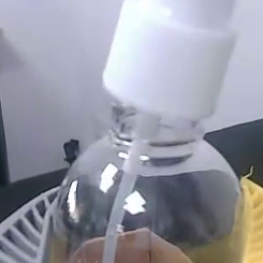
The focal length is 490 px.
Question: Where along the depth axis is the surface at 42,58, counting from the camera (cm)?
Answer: Approximately 180.8cm.

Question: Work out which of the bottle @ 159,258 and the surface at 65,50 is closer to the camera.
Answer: The bottle @ 159,258.

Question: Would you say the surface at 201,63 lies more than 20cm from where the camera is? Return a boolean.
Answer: False

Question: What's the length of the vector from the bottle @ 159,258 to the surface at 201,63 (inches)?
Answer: Approximately 1.6in.

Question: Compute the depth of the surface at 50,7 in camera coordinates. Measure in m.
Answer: Approximately 1.704m.

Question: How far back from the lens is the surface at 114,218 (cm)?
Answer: Approximately 10.4cm.

